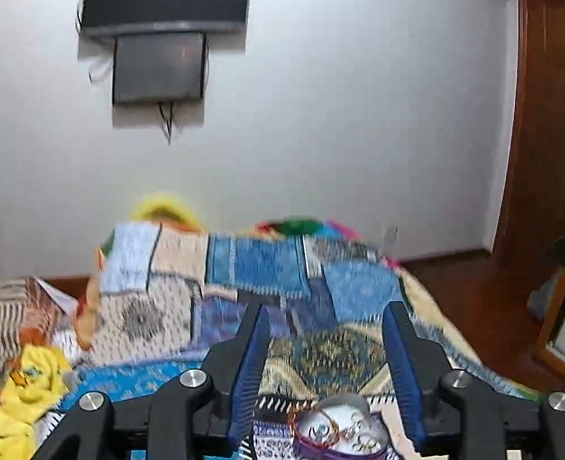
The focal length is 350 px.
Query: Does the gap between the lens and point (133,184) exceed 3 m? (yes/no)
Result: No
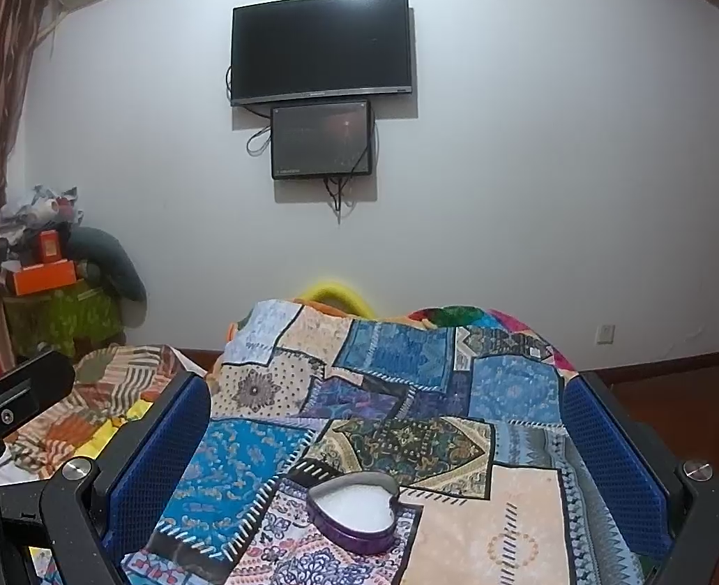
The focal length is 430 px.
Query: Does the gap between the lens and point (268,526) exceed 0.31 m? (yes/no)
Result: Yes
